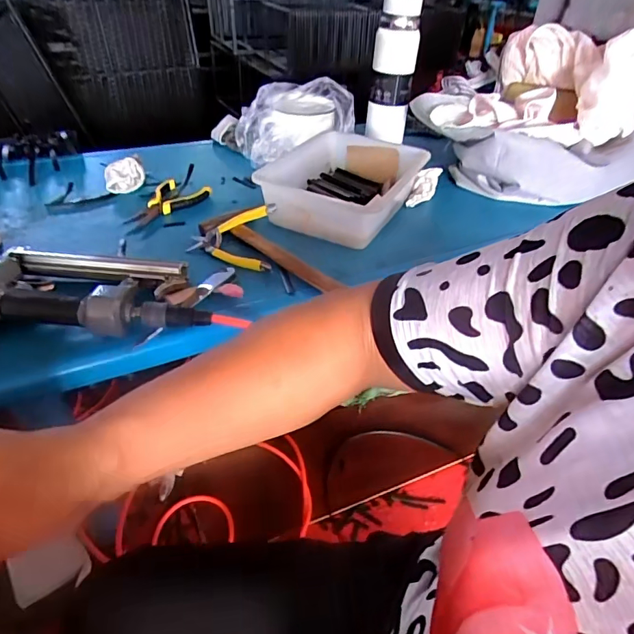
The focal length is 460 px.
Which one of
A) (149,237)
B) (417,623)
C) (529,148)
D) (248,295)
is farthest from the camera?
(529,148)

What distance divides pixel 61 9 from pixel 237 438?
194.6cm

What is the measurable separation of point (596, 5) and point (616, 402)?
1.130 m

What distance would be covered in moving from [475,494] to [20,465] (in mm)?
229

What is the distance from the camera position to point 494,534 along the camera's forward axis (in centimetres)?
23.0

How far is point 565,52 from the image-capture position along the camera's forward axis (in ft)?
2.917

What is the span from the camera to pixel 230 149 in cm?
92.4

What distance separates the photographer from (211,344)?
1.739 feet

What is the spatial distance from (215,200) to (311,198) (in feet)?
0.607

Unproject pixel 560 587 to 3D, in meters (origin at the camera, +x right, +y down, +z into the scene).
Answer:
(0.100, 0.111, 0.191)

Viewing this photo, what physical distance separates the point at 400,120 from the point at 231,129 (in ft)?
1.178

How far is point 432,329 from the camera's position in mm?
268

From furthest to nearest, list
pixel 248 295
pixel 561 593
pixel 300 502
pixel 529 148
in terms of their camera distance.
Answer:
pixel 300 502
pixel 529 148
pixel 248 295
pixel 561 593

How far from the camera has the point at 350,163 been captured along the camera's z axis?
0.852 m

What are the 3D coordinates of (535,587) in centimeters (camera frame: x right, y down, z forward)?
(9.4, 11.6, 19.9)

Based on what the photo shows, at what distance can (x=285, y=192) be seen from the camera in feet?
2.171

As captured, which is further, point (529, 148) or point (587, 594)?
point (529, 148)

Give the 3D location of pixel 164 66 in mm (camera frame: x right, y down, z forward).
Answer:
(-603, -993, 1838)

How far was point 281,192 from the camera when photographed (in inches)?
26.09

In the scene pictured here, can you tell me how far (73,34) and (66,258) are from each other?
1.483 meters

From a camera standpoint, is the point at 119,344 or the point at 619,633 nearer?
the point at 619,633

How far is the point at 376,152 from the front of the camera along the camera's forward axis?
0.849m

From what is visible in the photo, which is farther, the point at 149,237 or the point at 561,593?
the point at 149,237
